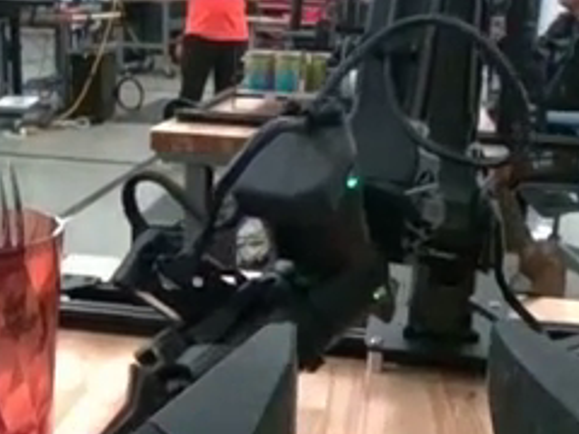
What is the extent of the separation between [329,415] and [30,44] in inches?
220.94

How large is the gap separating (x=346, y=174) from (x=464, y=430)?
0.254m

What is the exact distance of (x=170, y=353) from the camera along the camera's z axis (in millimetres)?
413

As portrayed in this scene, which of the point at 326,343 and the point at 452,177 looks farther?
the point at 452,177

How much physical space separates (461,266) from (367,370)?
0.114m

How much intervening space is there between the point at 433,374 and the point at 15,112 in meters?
5.206

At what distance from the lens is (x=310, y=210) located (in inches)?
15.33

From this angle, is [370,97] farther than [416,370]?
No

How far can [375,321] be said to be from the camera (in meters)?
0.669

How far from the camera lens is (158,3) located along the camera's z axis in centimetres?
542.2

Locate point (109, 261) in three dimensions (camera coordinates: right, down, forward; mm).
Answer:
(-187, 47, 829)

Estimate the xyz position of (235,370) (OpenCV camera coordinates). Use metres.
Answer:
(-0.006, 0.017, 0.088)

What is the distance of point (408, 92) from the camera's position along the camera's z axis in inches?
19.31

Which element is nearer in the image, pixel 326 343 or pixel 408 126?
pixel 326 343

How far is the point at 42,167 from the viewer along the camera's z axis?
4.443 metres

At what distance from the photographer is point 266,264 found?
1.407 ft

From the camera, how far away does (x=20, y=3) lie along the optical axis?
517.7 cm

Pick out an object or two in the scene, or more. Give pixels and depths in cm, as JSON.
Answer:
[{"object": "table", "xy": [201, 141], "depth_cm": 165.1}]
